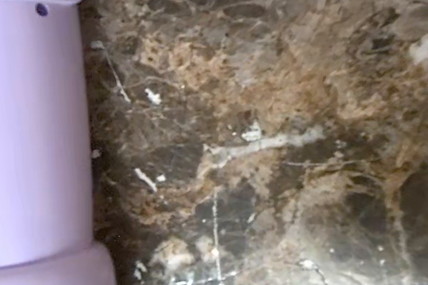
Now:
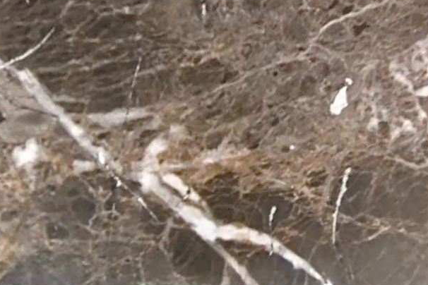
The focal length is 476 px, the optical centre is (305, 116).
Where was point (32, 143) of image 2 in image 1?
[427, 39]
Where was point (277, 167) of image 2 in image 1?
out of view
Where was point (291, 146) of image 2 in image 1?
out of view
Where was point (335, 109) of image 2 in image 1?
out of view
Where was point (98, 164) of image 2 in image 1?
out of view
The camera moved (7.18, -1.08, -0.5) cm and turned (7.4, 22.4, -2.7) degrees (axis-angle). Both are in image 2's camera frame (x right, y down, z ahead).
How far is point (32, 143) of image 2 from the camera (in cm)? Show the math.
In image 1: (427, 39)
Lens distortion: small, but non-square pixels can throw off triangulation
Depth: about 16.3 cm
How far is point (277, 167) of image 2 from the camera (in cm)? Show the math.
In image 1: out of view, so can't triangulate
Depth: about 18.2 cm
